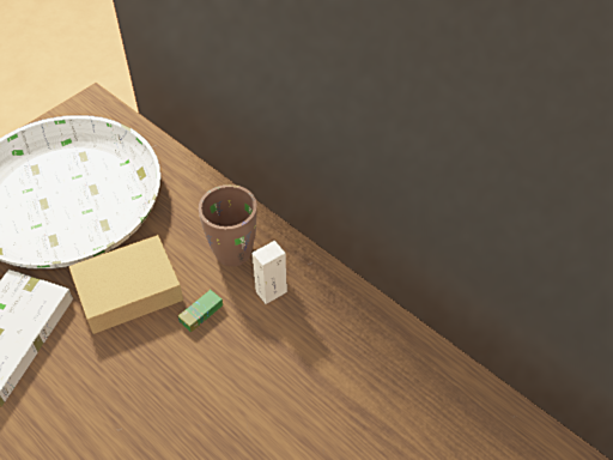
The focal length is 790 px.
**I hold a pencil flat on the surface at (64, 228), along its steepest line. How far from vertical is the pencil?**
90 deg.

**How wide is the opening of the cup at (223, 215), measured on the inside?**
6.1 cm.

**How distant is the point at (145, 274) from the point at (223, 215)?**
12.1 cm.

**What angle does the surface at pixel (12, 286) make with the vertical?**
90 deg.

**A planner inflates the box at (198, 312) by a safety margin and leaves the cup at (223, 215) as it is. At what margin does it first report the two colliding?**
4.3 cm.

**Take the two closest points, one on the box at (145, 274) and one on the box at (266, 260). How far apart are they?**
8.7 cm.

